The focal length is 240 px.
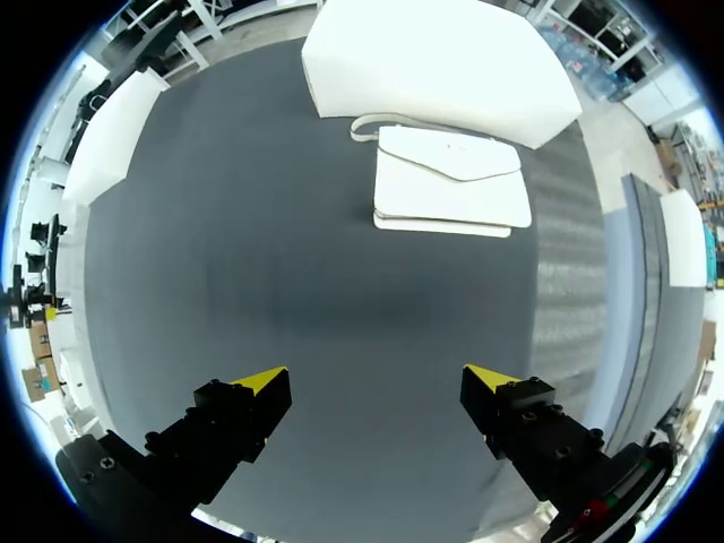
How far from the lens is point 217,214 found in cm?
31.1

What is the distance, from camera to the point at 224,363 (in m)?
0.309

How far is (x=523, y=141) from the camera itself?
30.5 centimetres

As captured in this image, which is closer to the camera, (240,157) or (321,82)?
(321,82)

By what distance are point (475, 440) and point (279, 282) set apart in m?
0.397

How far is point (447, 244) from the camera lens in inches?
12.20

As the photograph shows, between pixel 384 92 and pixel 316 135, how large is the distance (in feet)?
0.403

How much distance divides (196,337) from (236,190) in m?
0.250

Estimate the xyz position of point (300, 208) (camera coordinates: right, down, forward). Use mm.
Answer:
(-103, -99, 311)

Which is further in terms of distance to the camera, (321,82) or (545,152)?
(545,152)

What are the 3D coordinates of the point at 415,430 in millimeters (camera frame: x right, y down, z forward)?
(62, 227, 306)

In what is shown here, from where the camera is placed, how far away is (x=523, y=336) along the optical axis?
0.308 m

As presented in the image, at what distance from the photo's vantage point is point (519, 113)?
0.782 ft

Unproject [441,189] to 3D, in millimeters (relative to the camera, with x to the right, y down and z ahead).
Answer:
(76, -102, 248)

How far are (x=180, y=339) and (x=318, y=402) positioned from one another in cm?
27.0

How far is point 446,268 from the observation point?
309 millimetres

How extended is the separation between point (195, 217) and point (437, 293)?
0.405 metres

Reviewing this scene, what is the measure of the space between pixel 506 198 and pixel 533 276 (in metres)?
0.139

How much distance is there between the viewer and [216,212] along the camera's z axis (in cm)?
31.1

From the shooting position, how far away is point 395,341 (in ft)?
1.012
